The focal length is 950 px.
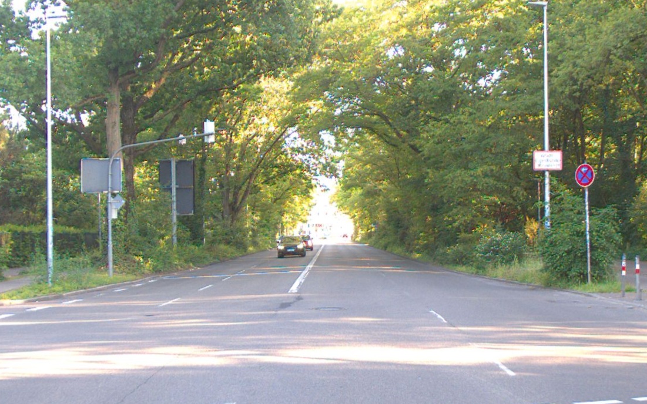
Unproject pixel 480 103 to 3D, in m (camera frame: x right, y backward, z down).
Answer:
(7.29, -44.12, -4.38)

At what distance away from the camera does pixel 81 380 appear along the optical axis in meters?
10.9

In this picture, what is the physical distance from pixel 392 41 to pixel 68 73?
19140mm

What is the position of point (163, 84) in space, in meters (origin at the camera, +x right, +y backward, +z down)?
(-7.61, -45.51, -5.32)

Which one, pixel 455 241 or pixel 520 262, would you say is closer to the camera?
pixel 520 262

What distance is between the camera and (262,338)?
47.2ft

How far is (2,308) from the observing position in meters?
23.9

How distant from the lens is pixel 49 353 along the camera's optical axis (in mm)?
13622

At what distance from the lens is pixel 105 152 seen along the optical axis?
43.8m

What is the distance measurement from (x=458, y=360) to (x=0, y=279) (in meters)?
26.4

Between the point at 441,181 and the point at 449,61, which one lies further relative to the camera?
the point at 449,61

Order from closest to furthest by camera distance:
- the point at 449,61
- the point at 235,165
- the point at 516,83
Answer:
the point at 516,83 < the point at 449,61 < the point at 235,165

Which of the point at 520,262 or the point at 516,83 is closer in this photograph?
the point at 520,262

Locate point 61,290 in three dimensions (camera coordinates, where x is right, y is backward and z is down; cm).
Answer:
(-820, -2993, 267)

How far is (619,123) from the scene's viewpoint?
47912mm

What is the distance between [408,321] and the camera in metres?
16.7

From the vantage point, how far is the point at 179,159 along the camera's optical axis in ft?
179

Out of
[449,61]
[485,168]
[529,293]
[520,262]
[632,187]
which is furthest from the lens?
[449,61]

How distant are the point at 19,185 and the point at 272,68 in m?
24.3

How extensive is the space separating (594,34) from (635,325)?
63.8ft

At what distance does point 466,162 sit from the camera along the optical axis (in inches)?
1696

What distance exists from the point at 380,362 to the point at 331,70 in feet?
143

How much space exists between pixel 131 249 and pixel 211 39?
10846mm
